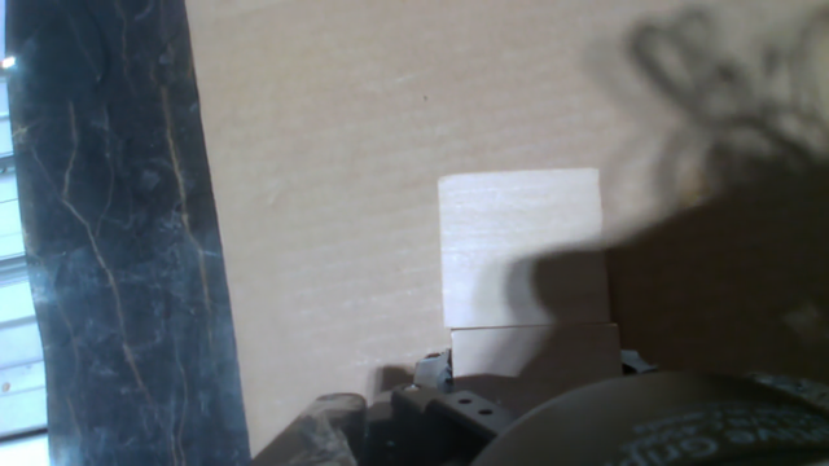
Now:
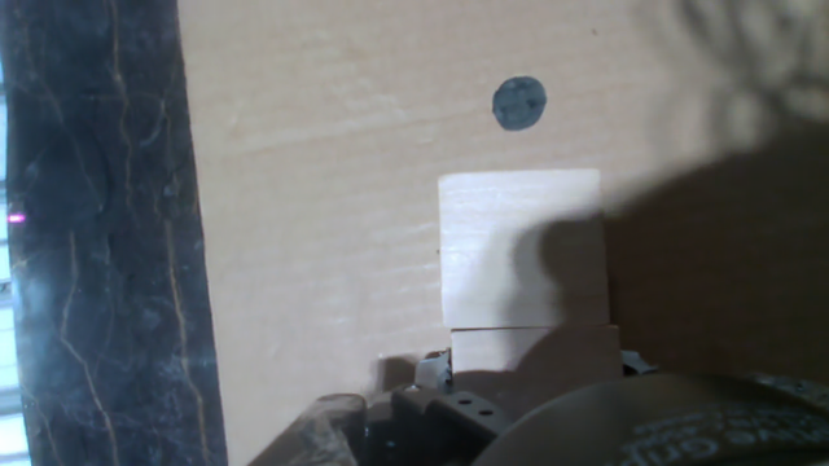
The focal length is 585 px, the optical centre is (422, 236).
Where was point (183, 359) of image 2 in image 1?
[183, 214]
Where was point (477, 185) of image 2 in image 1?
moved
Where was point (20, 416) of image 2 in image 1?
[23, 279]
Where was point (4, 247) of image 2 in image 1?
[5, 120]
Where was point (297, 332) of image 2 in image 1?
[293, 181]
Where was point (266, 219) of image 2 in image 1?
[258, 77]
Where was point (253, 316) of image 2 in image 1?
[249, 168]
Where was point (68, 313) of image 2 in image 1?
[69, 178]
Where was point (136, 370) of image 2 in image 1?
[138, 227]
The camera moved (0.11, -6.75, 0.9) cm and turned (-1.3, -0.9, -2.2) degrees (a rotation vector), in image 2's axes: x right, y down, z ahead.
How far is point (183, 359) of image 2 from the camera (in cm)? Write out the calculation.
In image 1: (183, 214)
Lens distortion: small
With the camera's turn undone = (183, 214) rotated by (1.3, 0.9, 2.2) degrees = (195, 192)
Parallax in y = 192 − 359 = -167 px
Pixels from centre = 192 − 236 = -44 px
Depth = (focal length × move down − pixels from centre × move ahead) ÷ parallax = (585 × (-6.75) − (-44) × 0.9) ÷ (-167) = (-3948.75 − (-39.6)) ÷ (-167) = -3909.15 ÷ (-167) = 23.4 cm
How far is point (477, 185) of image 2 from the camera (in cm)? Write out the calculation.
In image 1: it moved, so can't triangulate
Depth ≈ 17.7 cm
